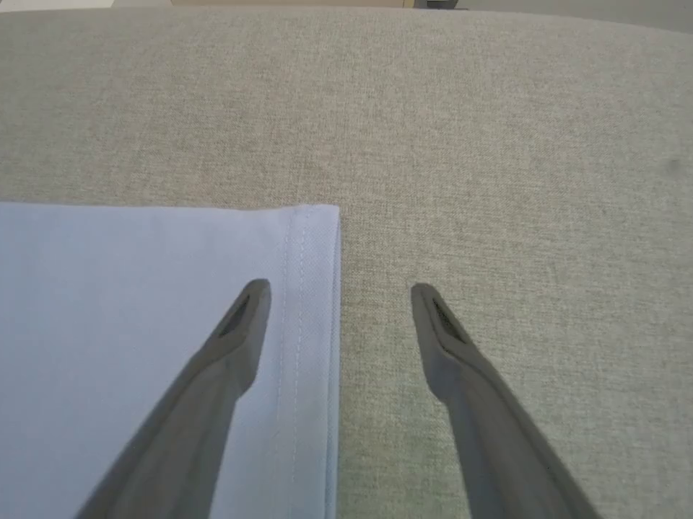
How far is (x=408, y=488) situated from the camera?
0.12 meters

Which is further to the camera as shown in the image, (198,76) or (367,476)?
(198,76)

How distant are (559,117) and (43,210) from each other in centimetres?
25.0

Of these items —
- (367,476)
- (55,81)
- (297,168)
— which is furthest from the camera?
(55,81)

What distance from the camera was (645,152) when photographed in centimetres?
17.6

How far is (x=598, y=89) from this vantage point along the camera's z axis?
0.627 ft

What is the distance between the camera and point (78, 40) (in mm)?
200

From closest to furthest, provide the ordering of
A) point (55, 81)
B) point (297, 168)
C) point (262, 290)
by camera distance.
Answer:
point (262, 290)
point (297, 168)
point (55, 81)

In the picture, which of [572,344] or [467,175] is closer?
[572,344]

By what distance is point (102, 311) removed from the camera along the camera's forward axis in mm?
137

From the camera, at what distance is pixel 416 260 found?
5.85 inches

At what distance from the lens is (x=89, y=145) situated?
167 millimetres

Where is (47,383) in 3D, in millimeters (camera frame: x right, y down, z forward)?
(-114, 48, 127)

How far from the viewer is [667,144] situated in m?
0.18

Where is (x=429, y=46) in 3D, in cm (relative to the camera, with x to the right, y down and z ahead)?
(4.6, -12.0, 20.1)

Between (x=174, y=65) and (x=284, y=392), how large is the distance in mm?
183

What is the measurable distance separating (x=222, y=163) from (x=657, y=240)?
196mm

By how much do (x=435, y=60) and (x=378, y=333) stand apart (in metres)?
0.15

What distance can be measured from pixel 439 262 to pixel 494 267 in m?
0.02

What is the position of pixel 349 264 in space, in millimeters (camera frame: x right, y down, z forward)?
(1, 2, 147)

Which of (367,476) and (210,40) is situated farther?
(210,40)

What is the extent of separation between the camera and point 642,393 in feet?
0.44

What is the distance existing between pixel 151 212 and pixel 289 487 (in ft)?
0.40
